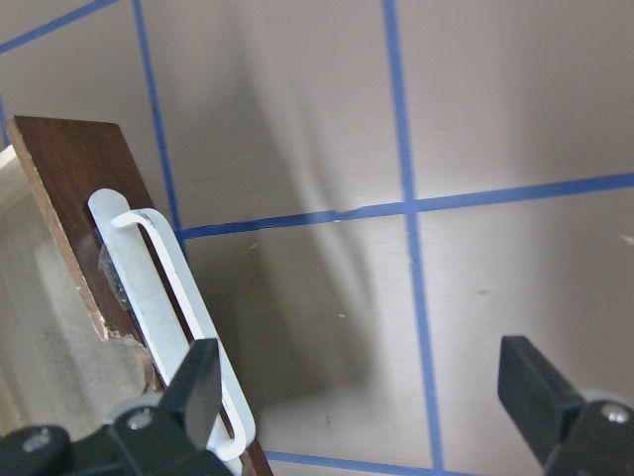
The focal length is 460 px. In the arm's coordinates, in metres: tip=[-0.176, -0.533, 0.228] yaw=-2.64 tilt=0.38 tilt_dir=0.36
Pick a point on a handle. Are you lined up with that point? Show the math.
Handle: pixel (163, 317)
Where the gripper would land: (450, 244)
Gap right in the image ≈ -0.145 m
Gap up in the image ≈ -0.027 m
Image right, in the arm's axes = (cos(yaw), sin(yaw)) = (cos(-2.64), sin(-2.64)) = (-0.877, -0.481)
Image up, in the arm's axes = (-sin(yaw), cos(yaw)) = (0.481, -0.877)
Move = gap right · image right + gap up · image up = -0.145 · (-0.877, -0.481) + (-0.027) · (0.481, -0.877) = (0.114, 0.093) m
New position = tip + move = (-0.176, -0.533) + (0.114, 0.093) = (-0.062, -0.440) m
Distance to move = √(0.114² + 0.093²) = 0.147 m
Lined up (within 0.02 m)? 0.147 ≥ 0.02, so no
